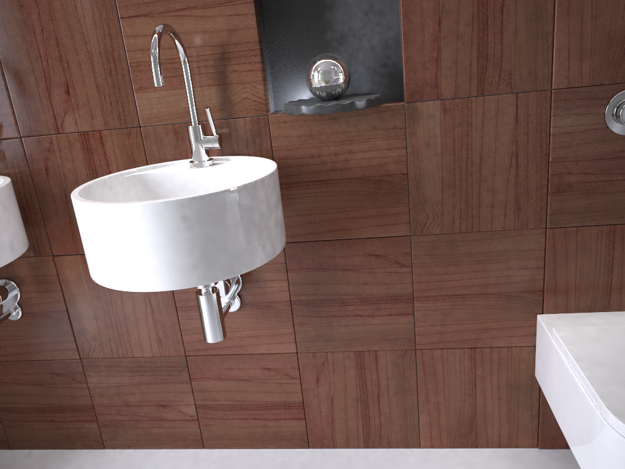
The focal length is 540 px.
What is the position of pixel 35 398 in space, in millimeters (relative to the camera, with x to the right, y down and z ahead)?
(-830, 490, 1620)

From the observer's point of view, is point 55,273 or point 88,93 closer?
point 88,93

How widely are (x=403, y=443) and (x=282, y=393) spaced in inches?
14.5

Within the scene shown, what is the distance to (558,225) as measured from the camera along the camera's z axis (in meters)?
1.27

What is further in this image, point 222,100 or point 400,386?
point 400,386

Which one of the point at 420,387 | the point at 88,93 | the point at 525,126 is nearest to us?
the point at 525,126

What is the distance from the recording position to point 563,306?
1.33m

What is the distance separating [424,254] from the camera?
133 centimetres

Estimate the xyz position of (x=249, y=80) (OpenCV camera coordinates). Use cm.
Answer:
(-14, -35, 124)

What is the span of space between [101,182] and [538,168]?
978mm

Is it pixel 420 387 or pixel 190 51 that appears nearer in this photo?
pixel 190 51

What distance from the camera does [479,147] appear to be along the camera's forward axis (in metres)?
1.23

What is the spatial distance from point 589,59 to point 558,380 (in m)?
0.70

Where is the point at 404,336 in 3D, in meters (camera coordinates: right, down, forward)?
(0.24, 0.27, 1.41)

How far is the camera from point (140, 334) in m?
1.50

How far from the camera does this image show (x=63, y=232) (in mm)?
1426

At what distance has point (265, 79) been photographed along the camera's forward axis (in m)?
1.27

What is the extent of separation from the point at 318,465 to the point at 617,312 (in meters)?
0.87

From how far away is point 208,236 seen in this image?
963 mm

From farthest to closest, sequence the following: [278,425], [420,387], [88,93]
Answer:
[278,425] → [420,387] → [88,93]

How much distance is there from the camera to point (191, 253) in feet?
3.16

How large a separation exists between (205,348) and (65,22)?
883 mm

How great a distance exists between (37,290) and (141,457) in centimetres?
58
